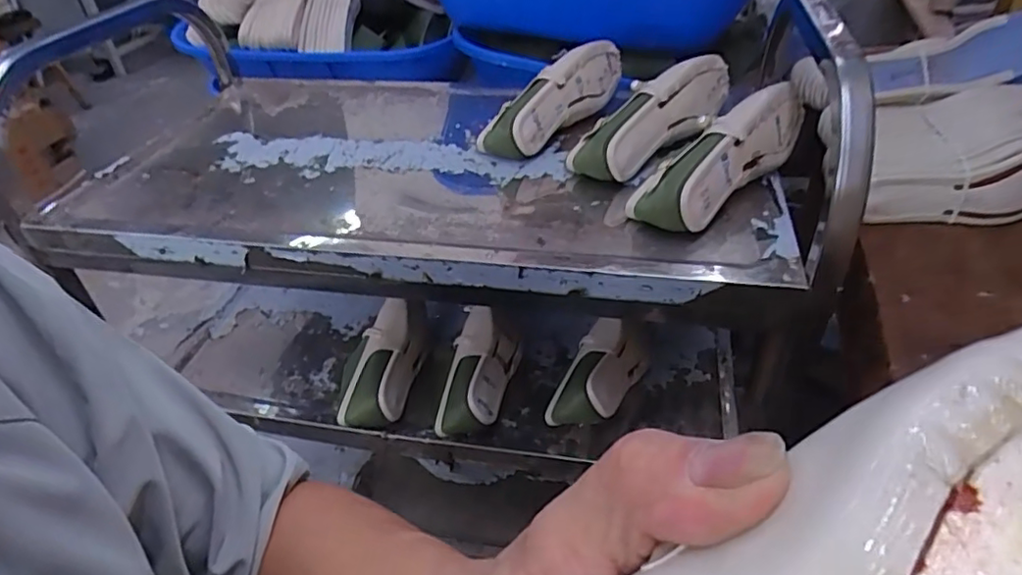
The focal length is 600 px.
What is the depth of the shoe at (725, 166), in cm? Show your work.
Edge pixels: (631, 219), (791, 86)
Physical span across the view ≈ 20.9 cm
Span in pixels = √((791 − 631)² + (219 − 86)²) = 208 px
Distance = focal length × physical span ÷ span in pixels = 600 × 20.9 ÷ 208 = 60.3 cm
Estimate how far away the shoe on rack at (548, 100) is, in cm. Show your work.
Edge pixels: (479, 151), (620, 53)
Physical span across the view ≈ 21.5 cm
Span in pixels = √((620 − 479)² + (151 − 53)²) = 172 px
Distance = focal length × physical span ÷ span in pixels = 600 × 21.5 ÷ 172 = 75.0 cm
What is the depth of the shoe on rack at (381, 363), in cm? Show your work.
Edge pixels: (408, 300), (359, 428)
Physical span across the view ≈ 18.3 cm
Span in pixels = √((408 − 359)² + (428 − 300)²) = 137 px
Distance = focal length × physical span ÷ span in pixels = 600 × 18.3 ÷ 137 = 80.1 cm
